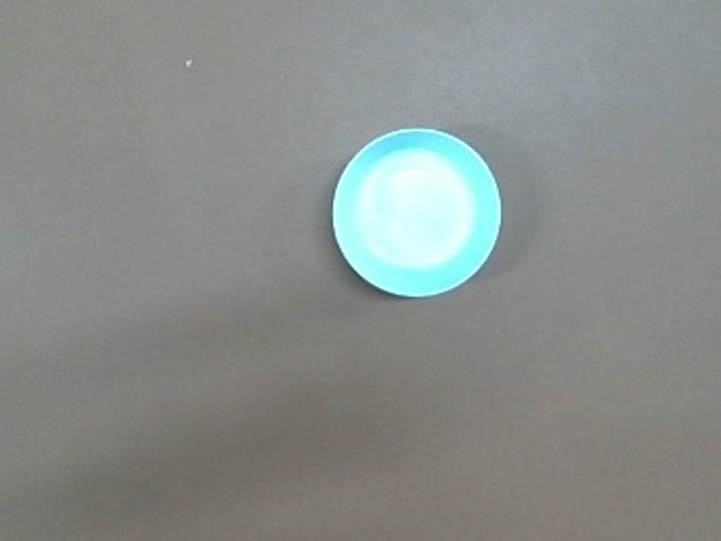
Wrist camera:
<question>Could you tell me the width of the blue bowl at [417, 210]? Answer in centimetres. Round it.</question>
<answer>Roughly 13 centimetres.</answer>
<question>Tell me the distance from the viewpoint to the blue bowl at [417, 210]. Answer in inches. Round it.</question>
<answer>Roughly 24 inches.</answer>
